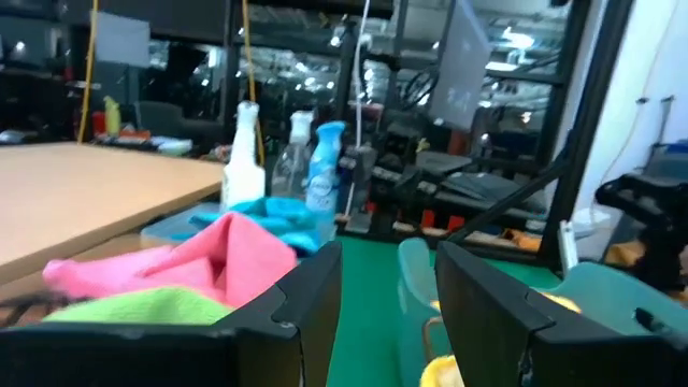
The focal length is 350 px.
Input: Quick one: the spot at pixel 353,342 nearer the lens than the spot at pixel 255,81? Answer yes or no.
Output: yes
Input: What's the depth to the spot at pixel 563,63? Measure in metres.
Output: 3.38 m
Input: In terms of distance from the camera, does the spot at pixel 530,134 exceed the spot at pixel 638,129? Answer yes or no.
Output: yes
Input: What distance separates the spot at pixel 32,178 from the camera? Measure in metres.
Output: 0.82 m
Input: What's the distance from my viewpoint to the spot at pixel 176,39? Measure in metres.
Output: 3.37 m
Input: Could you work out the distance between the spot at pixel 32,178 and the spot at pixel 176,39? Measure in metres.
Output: 3.10 m
